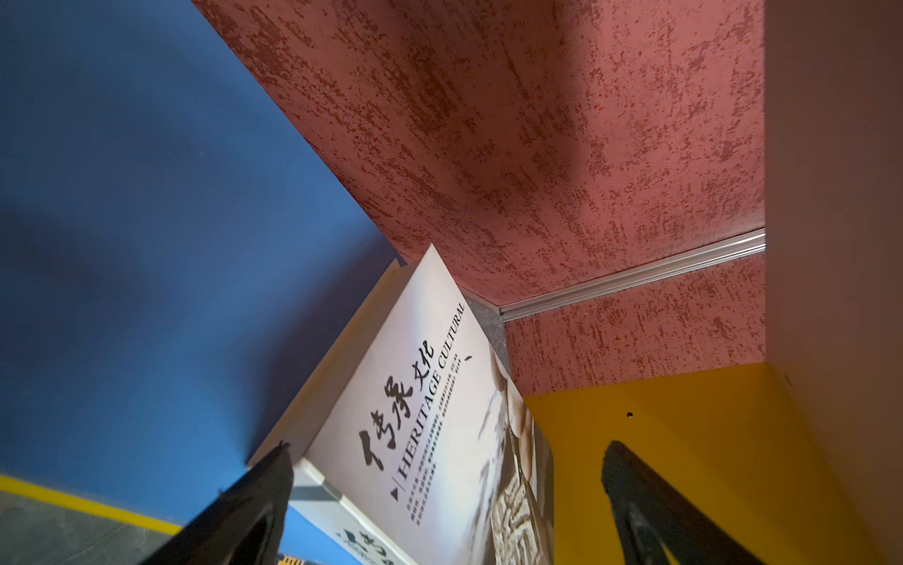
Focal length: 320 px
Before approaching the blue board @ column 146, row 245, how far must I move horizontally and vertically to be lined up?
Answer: 12.5 cm to the left and 4.1 cm up in the gripper's own frame.
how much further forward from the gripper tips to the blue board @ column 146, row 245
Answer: Approximately 6.5 cm.
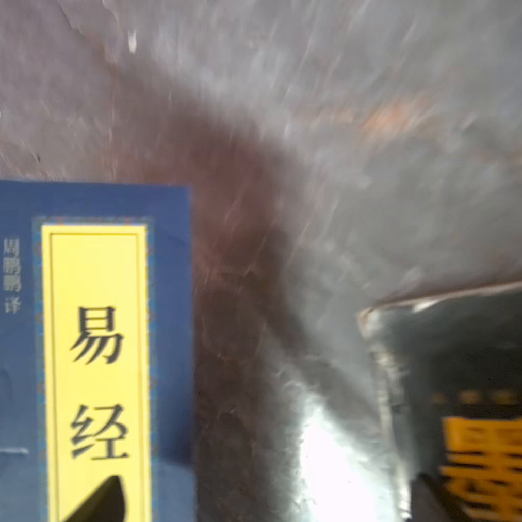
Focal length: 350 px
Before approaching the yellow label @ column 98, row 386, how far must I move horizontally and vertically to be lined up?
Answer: 4.8 cm to the left and 1.9 cm up in the gripper's own frame.
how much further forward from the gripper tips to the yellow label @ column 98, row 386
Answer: Approximately 2.2 cm.
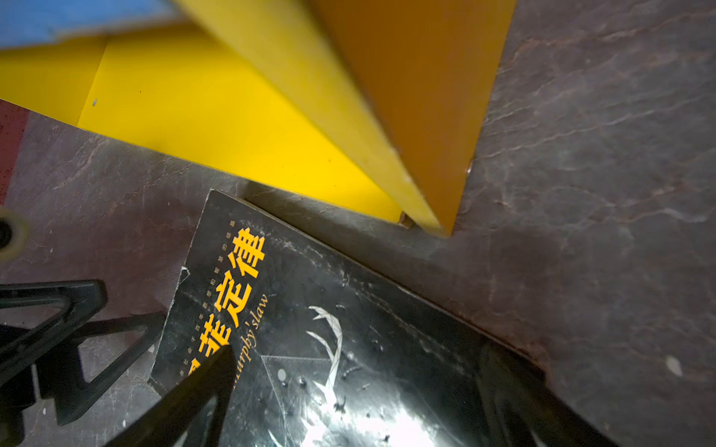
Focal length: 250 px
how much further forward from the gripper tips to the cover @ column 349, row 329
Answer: Approximately 3.0 cm.
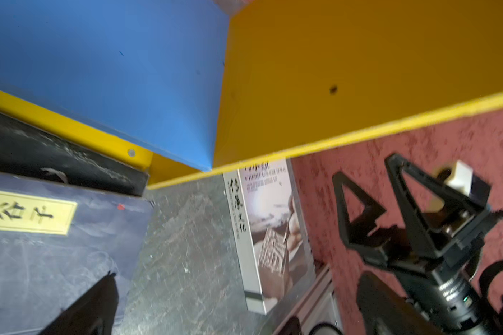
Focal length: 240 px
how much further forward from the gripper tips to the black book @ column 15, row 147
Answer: Approximately 14.2 cm.
